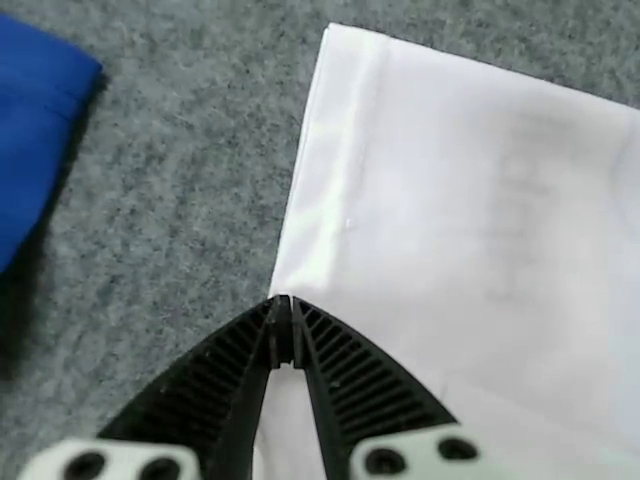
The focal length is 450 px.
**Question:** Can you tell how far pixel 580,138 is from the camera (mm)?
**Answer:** Pixel 580,138 appears at a camera distance of 148 millimetres.

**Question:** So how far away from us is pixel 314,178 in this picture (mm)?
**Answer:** Pixel 314,178 has a depth from the camera of 138 millimetres.

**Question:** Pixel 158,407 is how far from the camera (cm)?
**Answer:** From the lens, pixel 158,407 is about 8.5 centimetres away.

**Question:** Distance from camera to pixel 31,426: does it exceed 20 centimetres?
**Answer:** no

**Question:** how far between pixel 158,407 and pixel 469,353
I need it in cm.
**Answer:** Taking depth into account, pixel 158,407 and pixel 469,353 are 9.5 centimetres apart.

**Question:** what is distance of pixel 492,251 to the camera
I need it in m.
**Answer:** The camera sees pixel 492,251 at a depth of 0.143 metres.

